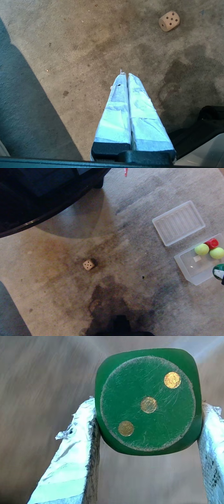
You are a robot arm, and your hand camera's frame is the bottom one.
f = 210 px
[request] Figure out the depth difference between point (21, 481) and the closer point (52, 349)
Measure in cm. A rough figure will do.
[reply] Something like 14 centimeters.
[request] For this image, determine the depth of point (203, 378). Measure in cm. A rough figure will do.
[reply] 40 centimeters or so.
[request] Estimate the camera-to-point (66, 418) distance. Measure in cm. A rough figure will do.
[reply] It's 42 centimeters away.
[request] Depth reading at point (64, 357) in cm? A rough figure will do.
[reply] Somewhere near 36 centimeters.
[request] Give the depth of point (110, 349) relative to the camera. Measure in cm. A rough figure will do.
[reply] The depth is 36 centimeters.
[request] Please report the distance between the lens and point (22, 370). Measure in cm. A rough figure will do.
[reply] Close to 37 centimeters.
